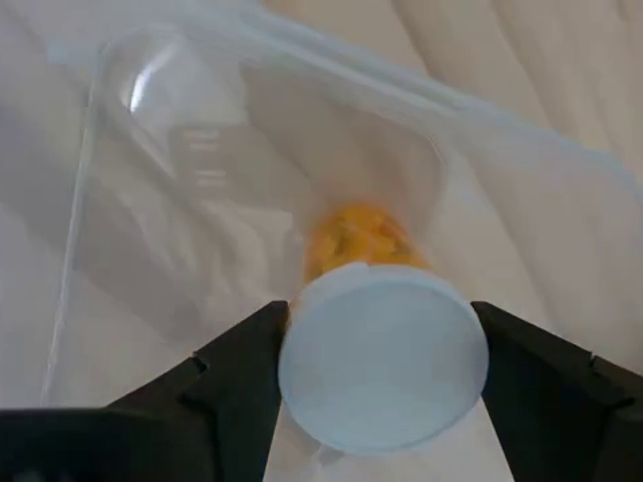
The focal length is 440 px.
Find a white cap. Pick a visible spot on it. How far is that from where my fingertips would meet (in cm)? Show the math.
Where the fingertips would meet: at (383, 317), depth ≈ 10.9 cm
White cap: at (382, 368), depth ≈ 9.2 cm
Ahead = object depth - fingertip depth = 9.2 - 10.9 = -1.7 cm
Right of the fingertips ≈ -0.2 cm
Down from the fingertips ≈ 0.8 cm
Straight-line distance = √(ahead² + right² + down²) = √((-1.7)² + (-0.2)² + 0.8²) = 1.9 cm
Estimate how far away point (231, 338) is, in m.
0.083
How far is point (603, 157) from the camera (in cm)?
16.8
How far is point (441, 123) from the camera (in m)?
0.157
